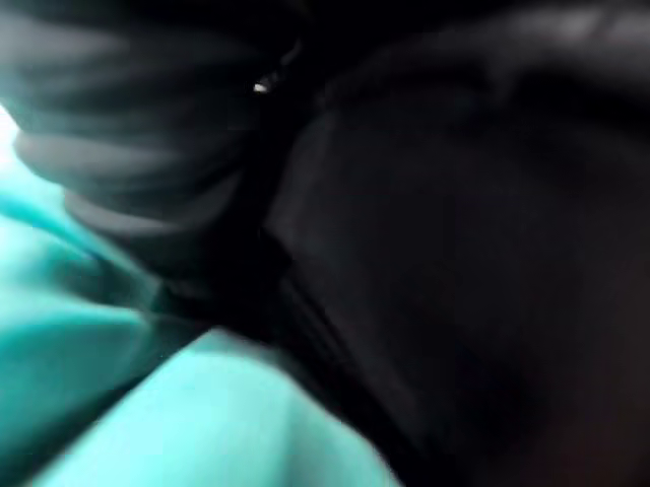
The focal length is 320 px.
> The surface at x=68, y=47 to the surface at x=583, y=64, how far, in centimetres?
roughly 13.3 cm
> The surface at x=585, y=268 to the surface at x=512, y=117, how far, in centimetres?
roughly 4.7 cm
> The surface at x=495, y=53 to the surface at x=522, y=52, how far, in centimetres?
roughly 0.7 cm
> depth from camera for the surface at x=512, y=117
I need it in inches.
roughly 3.7 in
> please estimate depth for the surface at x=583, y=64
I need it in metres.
roughly 0.080 m
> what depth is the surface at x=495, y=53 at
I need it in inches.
roughly 3.6 in
